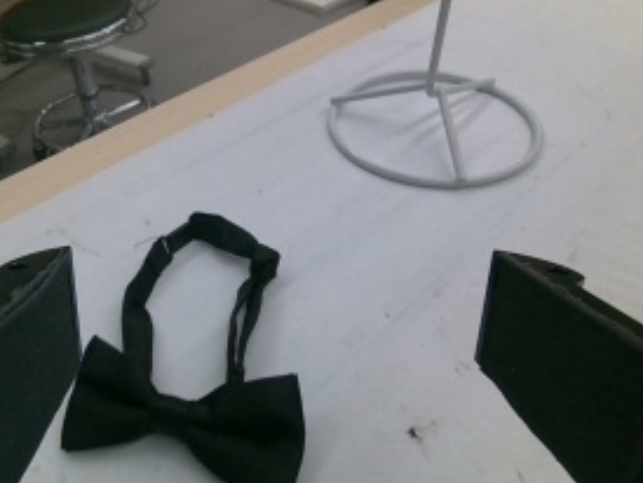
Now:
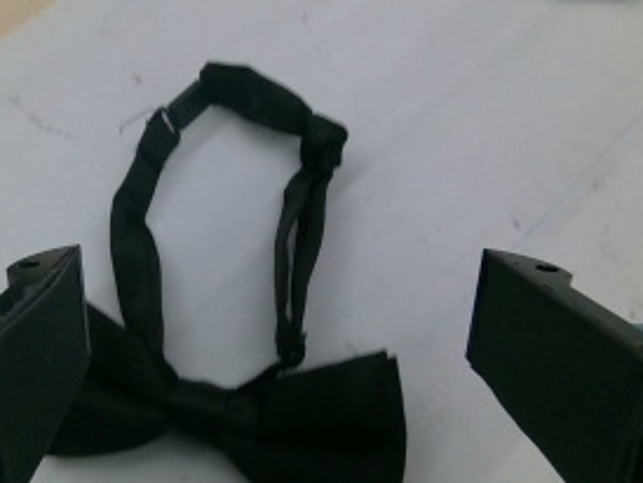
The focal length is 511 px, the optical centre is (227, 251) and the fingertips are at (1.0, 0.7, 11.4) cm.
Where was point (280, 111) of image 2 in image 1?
[238, 242]
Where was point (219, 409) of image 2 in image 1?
[184, 409]
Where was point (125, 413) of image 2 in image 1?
[120, 414]
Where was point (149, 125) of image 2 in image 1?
[153, 246]
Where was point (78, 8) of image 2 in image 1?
[112, 179]
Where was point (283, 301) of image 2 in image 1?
[232, 352]
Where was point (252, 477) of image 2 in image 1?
[203, 459]
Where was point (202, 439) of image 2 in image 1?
[173, 435]
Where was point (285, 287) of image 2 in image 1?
[234, 344]
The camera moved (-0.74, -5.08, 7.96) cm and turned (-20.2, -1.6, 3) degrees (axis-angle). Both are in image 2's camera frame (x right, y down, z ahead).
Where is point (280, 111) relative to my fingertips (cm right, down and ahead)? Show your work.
In image 1: (238, 242)
Lens distortion: small
Corrected for the turn = (238, 242) rotated by (20.2, 1.6, -3) degrees = (248, 52)
Parallax in y = 52 - 111 = -59 px
Pixels from centre = 52 - 251 = -199 px
Depth = (focal length · move down - pixels from centre · move ahead) / parallax = (511 · (-5.08) - (-199) · 7.96) / (-59) = (-2595.88 - (-1584.04)) / (-59) = -1011.84 / (-59) = 17.1 cm
Right of the camera = (x - centre x) · depth / focal length = (280 - 227) · 17.1 / 511 = 1.8 cm
Down from the camera = (y - centre y) · depth / focal length = (111 - 251) · 17.1 / 511 = -4.7 cm
From the fingertips = (right, down, depth) - fingertips = (1.8, -4.7, 17.1) - (1.0, 0.7, 11.4) = (0.8, -5.4, 5.7) cm
Would the fingertips close on that exact spot? no
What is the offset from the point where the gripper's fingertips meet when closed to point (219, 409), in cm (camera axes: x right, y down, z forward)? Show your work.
In image 1: (184, 409)
Lens distortion: small
Corrected for the turn = (184, 409) rotated by (20.2, 1.6, -3) degrees = (203, 226)
Parallax in y = 226 - 409 = -183 px
Pixels from centre = 226 - 251 = -25 px
Depth = (focal length · move down - pixels from centre · move ahead) / parallax = (511 · (-5.08) - (-25) · 7.96) / (-183) = (-2595.88 - (-199)) / (-183) = -2396.88 / (-183) = 13.1 cm
Right of the camera = (x - centre x) · depth / focal length = (219 - 227) · 13.1 / 511 = -0.2 cm
Down from the camera = (y - centre y) · depth / focal length = (409 - 251) · 13.1 / 511 = 4.1 cm
From the fingertips = (right, down, depth) - fingertips = (-0.2, 4.1, 13.1) - (1.0, 0.7, 11.4) = (-1.2, 3.4, 1.7) cm
Would the fingertips close on that exact spot? no
